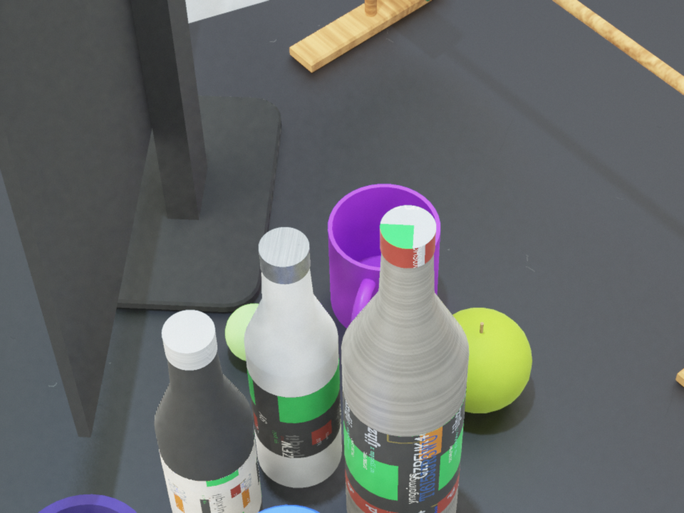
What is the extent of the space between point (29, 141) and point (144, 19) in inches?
10.61

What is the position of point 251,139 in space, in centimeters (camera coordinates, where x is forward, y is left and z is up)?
(125.4, 7.5, 9.6)

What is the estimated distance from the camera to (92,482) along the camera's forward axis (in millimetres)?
1068

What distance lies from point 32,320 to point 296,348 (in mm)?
297

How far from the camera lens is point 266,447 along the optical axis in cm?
103.6

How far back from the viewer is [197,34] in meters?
1.35

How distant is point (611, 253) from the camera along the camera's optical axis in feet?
3.89

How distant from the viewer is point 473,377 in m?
1.05

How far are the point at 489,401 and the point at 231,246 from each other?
9.89 inches

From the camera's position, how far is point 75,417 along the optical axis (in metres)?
0.95

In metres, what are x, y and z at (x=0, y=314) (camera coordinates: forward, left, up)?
(1.160, 0.260, -0.044)

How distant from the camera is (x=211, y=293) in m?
1.16

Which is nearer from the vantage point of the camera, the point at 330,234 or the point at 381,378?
the point at 381,378

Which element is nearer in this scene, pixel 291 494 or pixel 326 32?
pixel 291 494

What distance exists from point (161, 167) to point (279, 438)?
0.832 feet

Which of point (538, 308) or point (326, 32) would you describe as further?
point (326, 32)

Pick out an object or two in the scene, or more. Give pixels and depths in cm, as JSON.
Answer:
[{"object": "monitor", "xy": [92, 167], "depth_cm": 93.8}]

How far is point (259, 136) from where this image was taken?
1256mm
